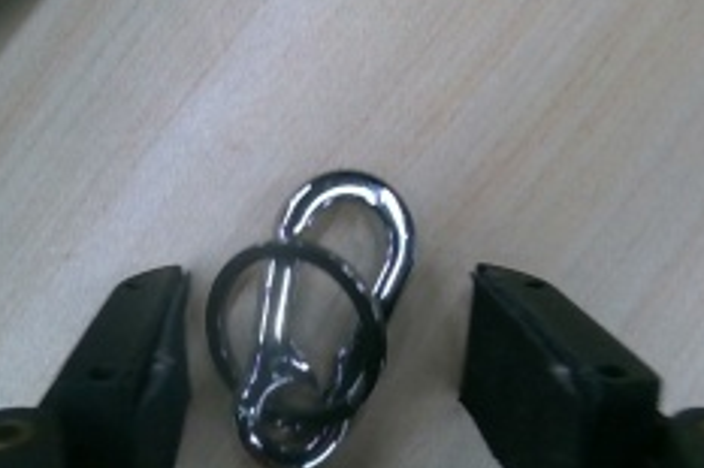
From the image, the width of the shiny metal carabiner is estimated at 3 centimeters.
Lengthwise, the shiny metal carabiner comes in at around 5 centimeters.
